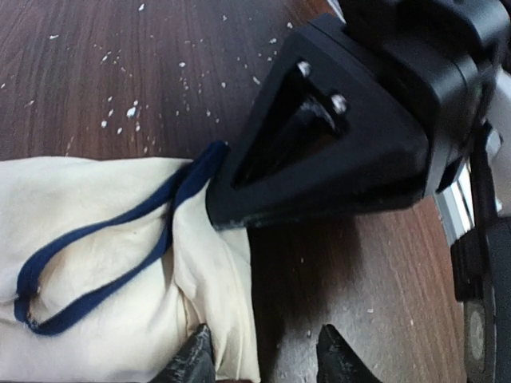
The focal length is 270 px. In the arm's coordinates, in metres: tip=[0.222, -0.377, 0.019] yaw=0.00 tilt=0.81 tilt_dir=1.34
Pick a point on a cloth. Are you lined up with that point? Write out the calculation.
Cloth: pixel (81, 322)
Where the gripper would land if it went straight down: (257, 333)
Offset right in the picture ≈ -0.071 m
Offset up in the picture ≈ 0.000 m
Picture right, in the arm's axes = (cos(yaw), sin(yaw)) = (cos(0.00), sin(0.00)) = (1.000, 0.000)
Picture up, in the arm's axes = (-sin(yaw), cos(yaw)) = (0.000, 1.000)
Move = offset right · picture right + offset up · picture up = -0.071 · (1.000, 0.000) + 0.000 · (0.000, 1.000) = (-0.071, 0.000) m
Target = tip + move = (0.222, -0.377) + (-0.071, 0.000) = (0.151, -0.377) m
Length of the move = √((-0.071)² + 0.000²) = 0.071 m
Lined up (within 0.02 m)? 0.071 ≥ 0.02, so no
